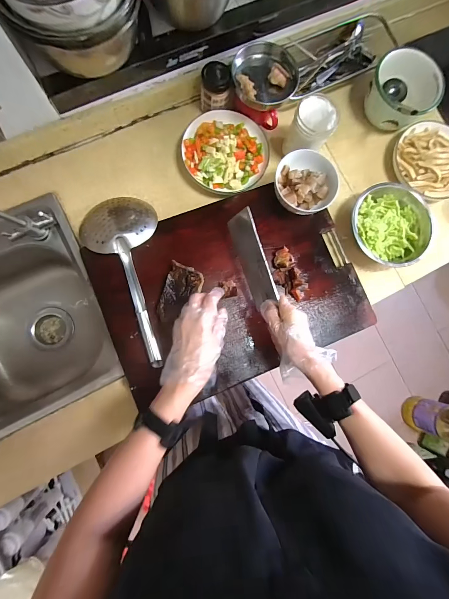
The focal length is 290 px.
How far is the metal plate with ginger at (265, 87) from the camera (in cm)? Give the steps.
Opposite edges: (265, 41), (265, 111)
True size ≈ 13.8 cm
Size in the image = 111 − 41 = 70 px
Depth = focal length × true size ÷ size in the image = 290 × 13.8 ÷ 70 = 57.2 cm
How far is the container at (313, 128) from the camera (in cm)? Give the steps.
Opposite edges: (311, 95), (287, 154)
True size ≈ 12.6 cm
Size in the image = √((311 − 287)² + (154 − 95)²) = 64 px
Depth = focal length × true size ÷ size in the image = 290 × 12.6 ÷ 64 = 57.1 cm
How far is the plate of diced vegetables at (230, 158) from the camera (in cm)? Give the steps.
Opposite edges: (180, 153), (269, 153)
True size ≈ 18.4 cm
Size in the image = 269 − 180 = 89 px
Depth = focal length × true size ÷ size in the image = 290 × 18.4 ÷ 89 = 60.0 cm
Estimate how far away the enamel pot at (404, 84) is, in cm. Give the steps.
Opposite edges: (401, 47), (401, 129)
True size ≈ 17.4 cm
Size in the image = 129 − 47 = 82 px
Depth = focal length × true size ÷ size in the image = 290 × 17.4 ÷ 82 = 61.5 cm
